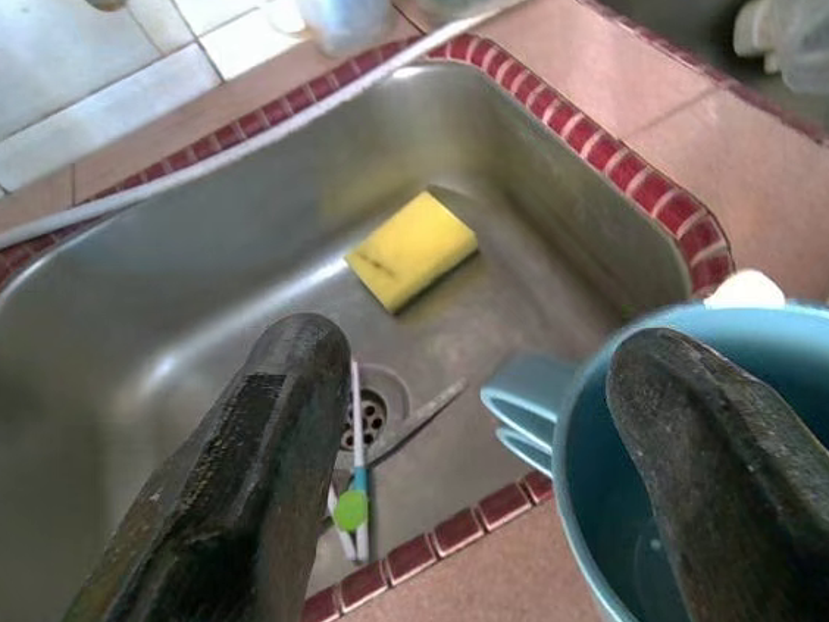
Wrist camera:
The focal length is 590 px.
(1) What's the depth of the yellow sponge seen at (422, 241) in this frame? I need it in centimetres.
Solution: roughly 49.2cm
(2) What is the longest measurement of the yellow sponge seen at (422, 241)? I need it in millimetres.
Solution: roughly 93mm
